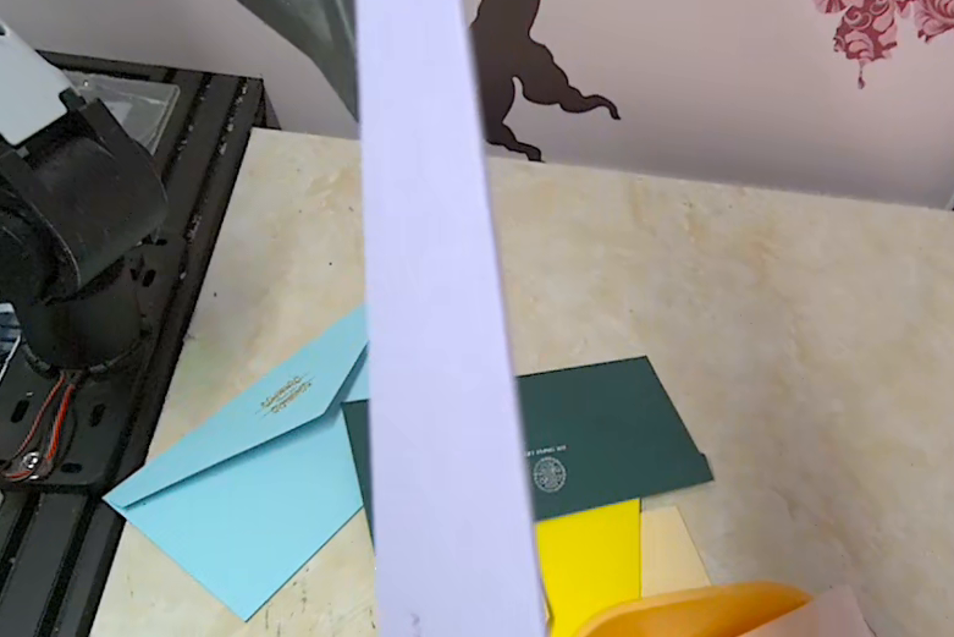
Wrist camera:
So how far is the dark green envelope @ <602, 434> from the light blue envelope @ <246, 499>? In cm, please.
Around 22.2 cm.
